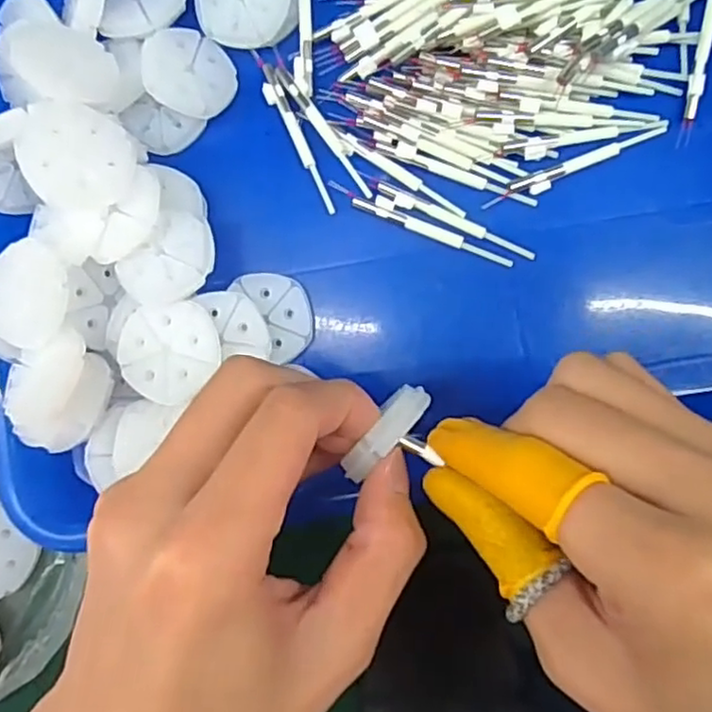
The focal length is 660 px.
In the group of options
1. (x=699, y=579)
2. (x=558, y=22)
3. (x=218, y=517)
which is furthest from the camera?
(x=558, y=22)

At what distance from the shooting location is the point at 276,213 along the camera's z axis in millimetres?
273

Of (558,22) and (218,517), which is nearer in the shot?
(218,517)

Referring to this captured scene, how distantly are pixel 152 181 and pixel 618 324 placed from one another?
0.191 meters

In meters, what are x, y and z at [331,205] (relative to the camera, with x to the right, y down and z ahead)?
(-0.010, -0.063, 0.269)

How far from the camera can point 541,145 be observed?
254mm

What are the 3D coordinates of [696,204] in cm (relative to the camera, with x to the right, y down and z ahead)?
(13.9, -6.3, 26.1)

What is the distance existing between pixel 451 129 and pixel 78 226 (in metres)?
0.148

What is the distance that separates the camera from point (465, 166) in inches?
10.31

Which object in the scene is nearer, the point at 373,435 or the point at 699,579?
the point at 699,579

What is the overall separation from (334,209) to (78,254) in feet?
0.327

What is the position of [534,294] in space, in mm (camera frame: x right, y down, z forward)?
(73, -26, 266)

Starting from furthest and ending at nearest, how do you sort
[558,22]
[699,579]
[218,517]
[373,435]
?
[558,22], [373,435], [218,517], [699,579]

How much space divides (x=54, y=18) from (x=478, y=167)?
0.178 meters

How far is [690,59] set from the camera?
25.6 centimetres

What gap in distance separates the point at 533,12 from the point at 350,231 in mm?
110

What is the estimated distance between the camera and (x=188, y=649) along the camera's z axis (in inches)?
6.39

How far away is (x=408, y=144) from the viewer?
26.0 centimetres

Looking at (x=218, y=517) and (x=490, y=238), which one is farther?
(x=490, y=238)

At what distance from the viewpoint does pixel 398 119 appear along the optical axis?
0.255 m

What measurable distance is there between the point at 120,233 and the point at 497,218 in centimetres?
14.7

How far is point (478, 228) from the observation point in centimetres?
26.4

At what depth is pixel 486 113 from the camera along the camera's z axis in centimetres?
25.3
